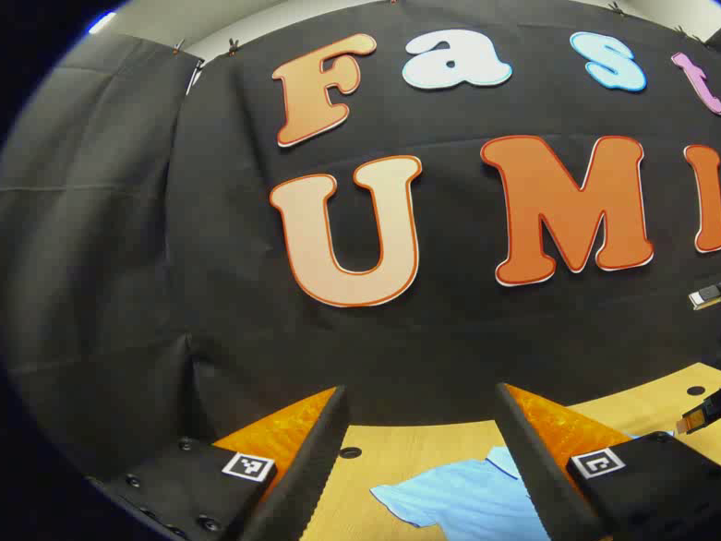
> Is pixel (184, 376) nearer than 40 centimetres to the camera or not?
No.
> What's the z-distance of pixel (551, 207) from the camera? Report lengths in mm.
Roughly 452 millimetres.
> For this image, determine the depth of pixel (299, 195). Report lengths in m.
Roughly 0.611 metres.
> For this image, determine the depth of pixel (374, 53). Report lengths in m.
Roughly 0.519 metres.
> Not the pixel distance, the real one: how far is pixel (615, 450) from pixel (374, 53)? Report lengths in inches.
Roughly 31.6 inches.
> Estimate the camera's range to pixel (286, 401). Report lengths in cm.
Roughly 65.4 centimetres.
